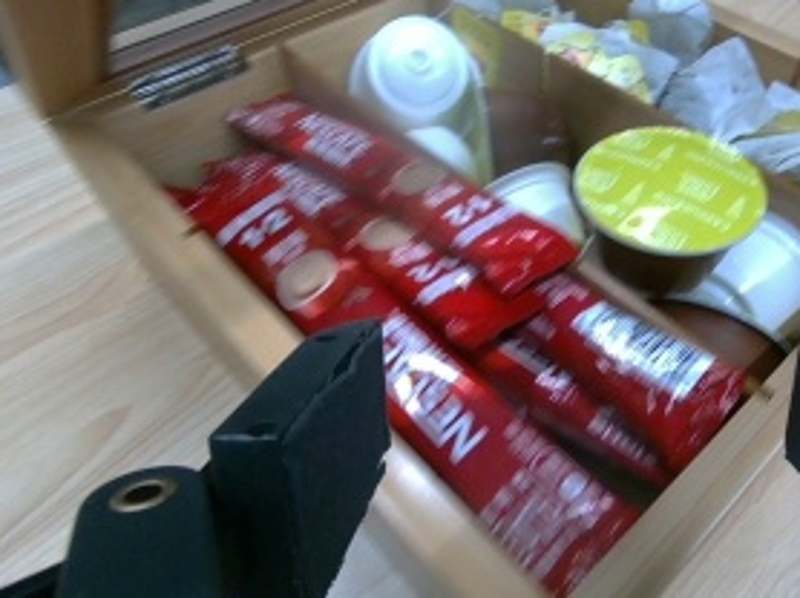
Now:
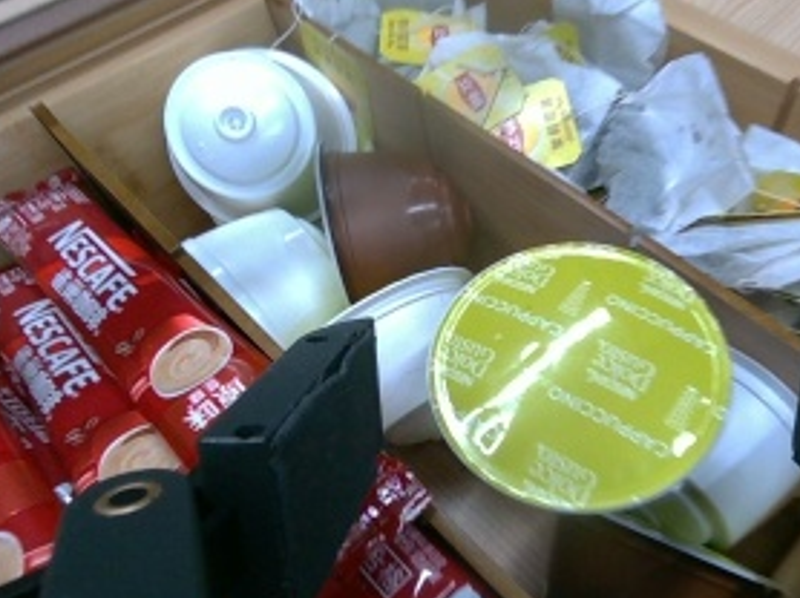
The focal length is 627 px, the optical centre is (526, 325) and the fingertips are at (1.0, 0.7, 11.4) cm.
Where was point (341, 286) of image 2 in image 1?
[489, 166]
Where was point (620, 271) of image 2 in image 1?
[693, 142]
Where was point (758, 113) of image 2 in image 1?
[778, 75]
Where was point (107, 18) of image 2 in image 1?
out of view
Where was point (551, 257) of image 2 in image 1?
[648, 133]
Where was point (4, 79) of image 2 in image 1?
[264, 27]
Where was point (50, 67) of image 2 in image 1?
[292, 21]
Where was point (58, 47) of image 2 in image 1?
[297, 12]
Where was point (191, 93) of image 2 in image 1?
[389, 40]
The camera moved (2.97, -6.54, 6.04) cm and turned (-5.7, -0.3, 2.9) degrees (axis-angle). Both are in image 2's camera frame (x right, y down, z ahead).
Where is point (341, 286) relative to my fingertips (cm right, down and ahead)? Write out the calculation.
Match in image 1: (489, 166)
Lens distortion: small
Without the rotation = (489, 166) rotated by (5.7, 0.3, -2.9) degrees = (481, 100)
Disparity in y = 100 − 286 = -186 px
Pixels from centre = 100 − 325 = -225 px
Depth = (focal length × move down − pixels from centre × move ahead) ÷ disparity = (627 × (-6.54) − (-225) × 6.04) ÷ (-186) = (-4100.58 − (-1359)) ÷ (-186) = -2741.58 ÷ (-186) = 14.7 cm
Right of the camera = (x − centre x) × depth ÷ focal length = (341 − 526) × 14.7 ÷ 627 = -4.3 cm
Down from the camera = (y − centre y) × depth ÷ focal length = (286 − 325) × 14.7 ÷ 627 = -0.9 cm
Offset = (right, down, depth) − fingertips = (-4.3, -0.9, 14.7) − (1.0, 0.7, 11.4) = (-5.3, -1.6, 3.3) cm
Is that point where the fingertips would close? no
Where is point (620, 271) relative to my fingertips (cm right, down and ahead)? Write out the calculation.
Match in image 1: (693, 142)
Lens distortion: small
Without the rotation = (693, 142) rotated by (5.7, 0.3, -2.9) degrees = (691, 63)
Disparity in y = 63 − 271 = -208 px
Pixels from centre = 63 − 325 = -262 px
Depth = (focal length × move down − pixels from centre × move ahead) ÷ disparity = (627 × (-6.54) − (-262) × 6.04) ÷ (-208) = (-4100.58 − (-1582.48)) ÷ (-208) = -2518.1 ÷ (-208) = 12.1 cm
Right of the camera = (x − centre x) × depth ÷ focal length = (620 − 526) × 12.1 ÷ 627 = 1.8 cm
Down from the camera = (y − centre y) × depth ÷ focal length = (271 − 325) × 12.1 ÷ 627 = -1.0 cm
Offset = (right, down, depth) − fingertips = (1.8, -1.0, 12.1) − (1.0, 0.7, 11.4) = (0.8, -1.7, 0.7) cm
Is that point where the fingertips would close? maybe
